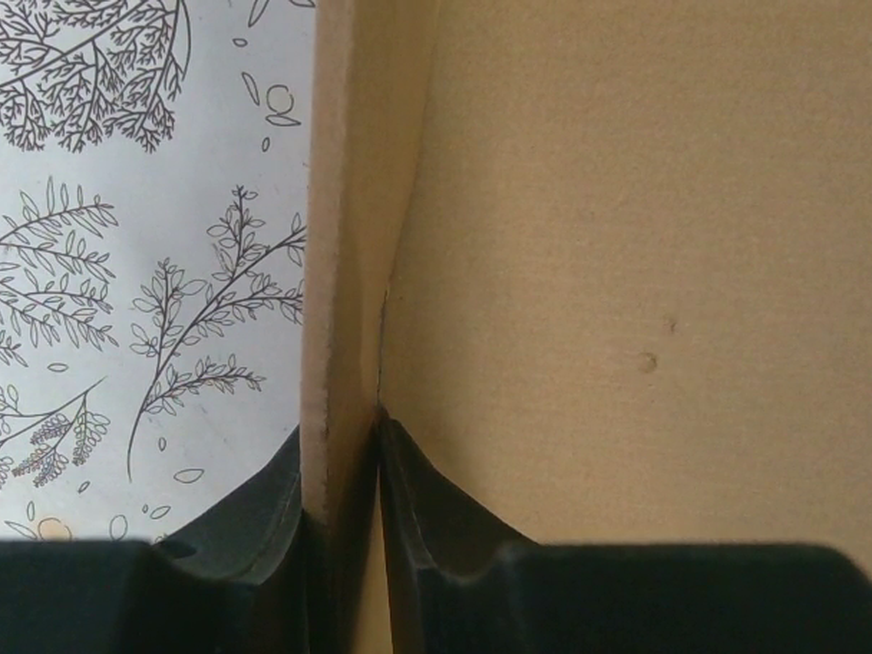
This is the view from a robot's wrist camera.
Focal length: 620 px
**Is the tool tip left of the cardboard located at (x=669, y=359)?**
Yes.

